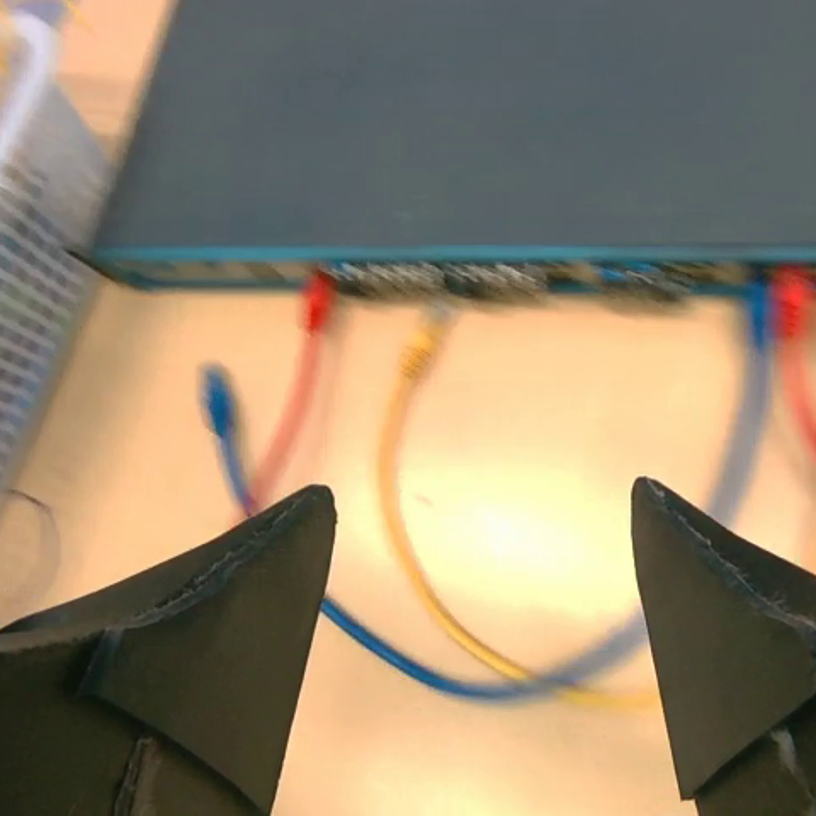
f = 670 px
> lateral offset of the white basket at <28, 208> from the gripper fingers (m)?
0.238 m to the left, more or less.
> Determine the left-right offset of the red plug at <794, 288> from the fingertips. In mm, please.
Close to 130 mm to the right.
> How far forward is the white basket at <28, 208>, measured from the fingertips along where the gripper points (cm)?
Roughly 21.8 cm.
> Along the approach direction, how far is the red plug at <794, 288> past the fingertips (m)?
Around 0.142 m to go.
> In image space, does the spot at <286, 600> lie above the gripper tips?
No.
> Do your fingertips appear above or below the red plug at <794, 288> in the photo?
In the photo, the fingertips are below the red plug at <794, 288>.
